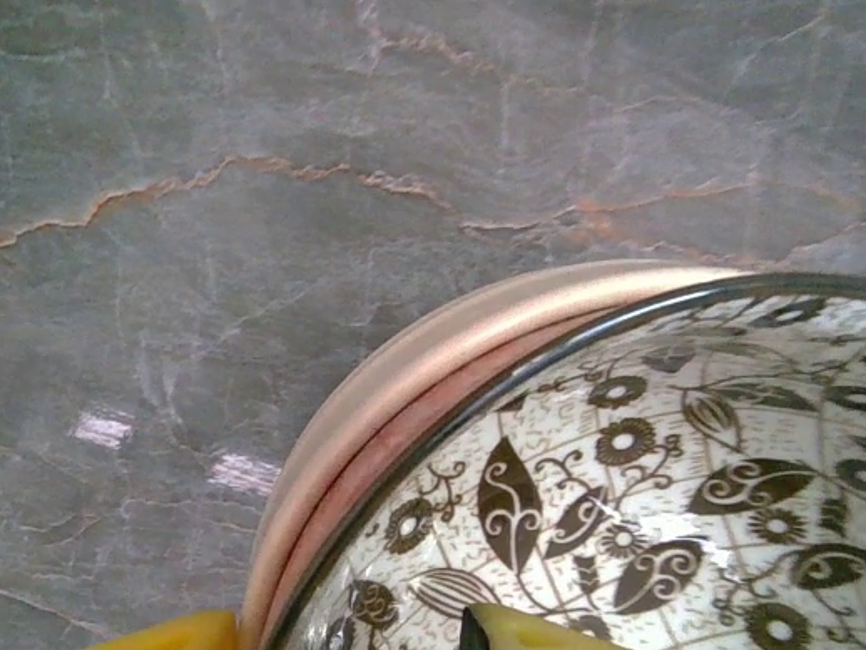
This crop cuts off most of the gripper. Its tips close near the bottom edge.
Along the approach vector, what's the offset from the TCP to the patterned bowl at (662, 487)?
(A) 0.032 m
(B) 0.019 m
=> (A)
Checking alignment with the patterned bowl at (662, 487): does the arm go left or right?
(A) right
(B) left
=> (A)
From the wrist camera's point of view, how high or low is the patterned bowl at (662, 487) relative to the gripper's aim?
=> 0.005 m up
